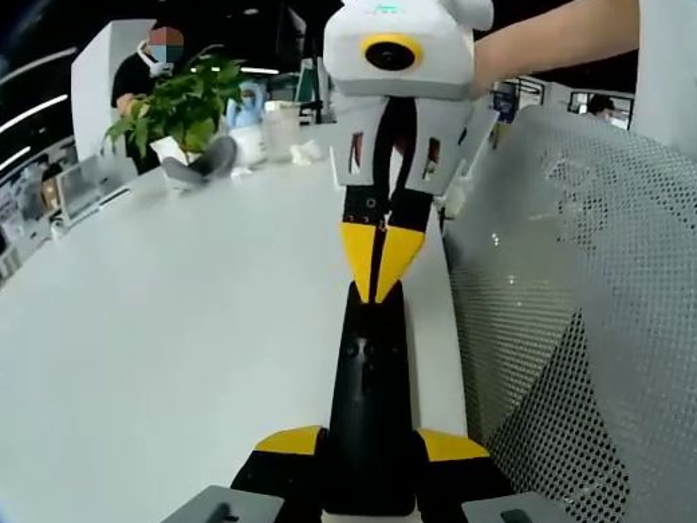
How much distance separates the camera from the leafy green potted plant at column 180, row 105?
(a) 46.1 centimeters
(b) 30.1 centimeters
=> a
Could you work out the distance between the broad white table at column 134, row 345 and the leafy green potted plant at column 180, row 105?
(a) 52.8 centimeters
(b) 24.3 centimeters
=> a
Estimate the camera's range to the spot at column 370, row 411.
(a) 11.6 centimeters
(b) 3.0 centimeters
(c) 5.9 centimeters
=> a
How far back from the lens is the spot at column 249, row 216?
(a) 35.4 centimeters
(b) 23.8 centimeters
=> a
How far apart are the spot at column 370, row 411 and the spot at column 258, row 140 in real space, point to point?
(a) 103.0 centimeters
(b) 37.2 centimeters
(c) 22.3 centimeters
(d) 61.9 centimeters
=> d
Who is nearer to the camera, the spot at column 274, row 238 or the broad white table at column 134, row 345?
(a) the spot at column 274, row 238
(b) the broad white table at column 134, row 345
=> b
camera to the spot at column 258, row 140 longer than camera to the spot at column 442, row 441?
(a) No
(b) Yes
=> b
